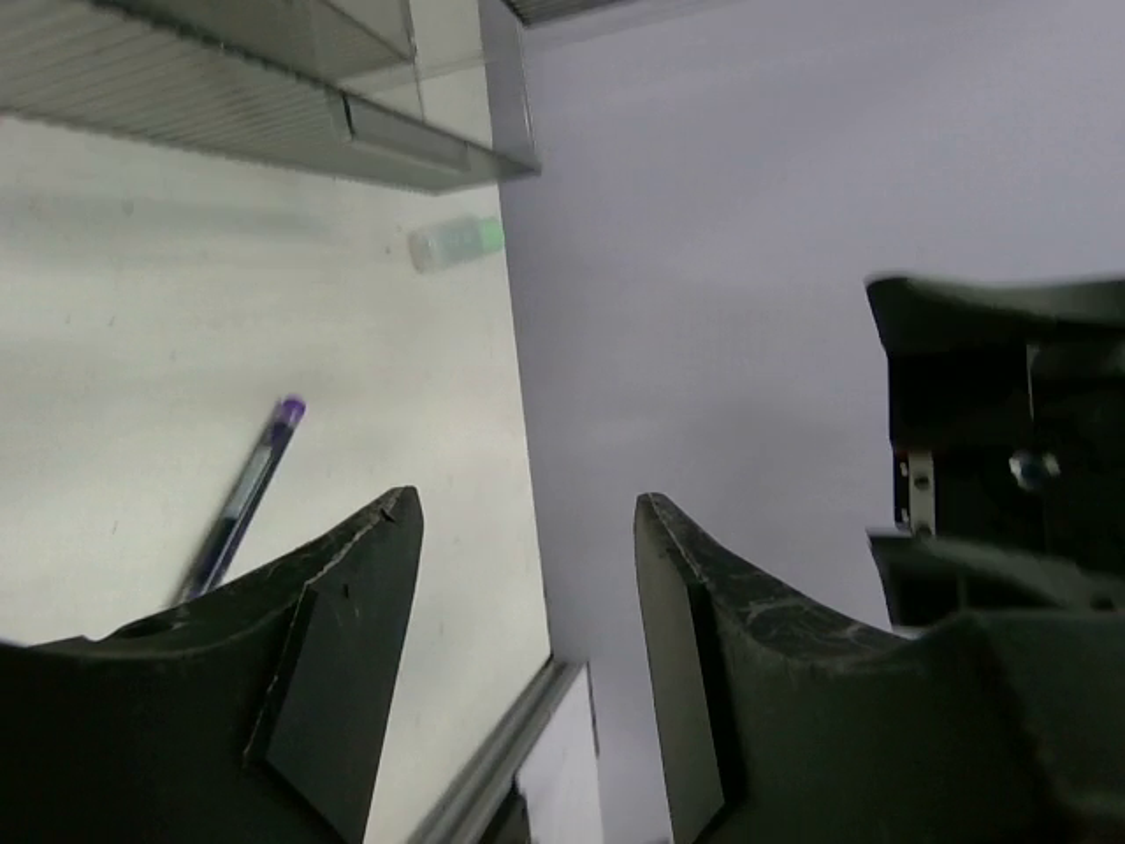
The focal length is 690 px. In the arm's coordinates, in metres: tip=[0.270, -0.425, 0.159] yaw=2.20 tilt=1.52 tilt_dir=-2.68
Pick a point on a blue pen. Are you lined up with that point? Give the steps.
Blue pen: pixel (229, 519)
Spot straight below the gripper: (44, 557)
Error right in the image ≈ 0.056 m
Error up in the image ≈ 0.031 m
Image right, in the arm's axes = (cos(yaw), sin(yaw)) = (cos(2.20), sin(2.20)) = (-0.589, 0.808)
Image up, in the arm's axes = (-sin(yaw), cos(yaw)) = (-0.808, -0.589)
Move = error right · image right + error up · image up = 0.056 · (-0.589, 0.808) + 0.031 · (-0.808, -0.589) = (-0.058, 0.027) m
Goal = tip + move = (0.270, -0.425) + (-0.058, 0.027) = (0.212, -0.398) m
Length of the move = √((-0.058)² + 0.027²) = 0.064 m
Lined up (within 0.02 m)? 0.064 ≥ 0.02, so no
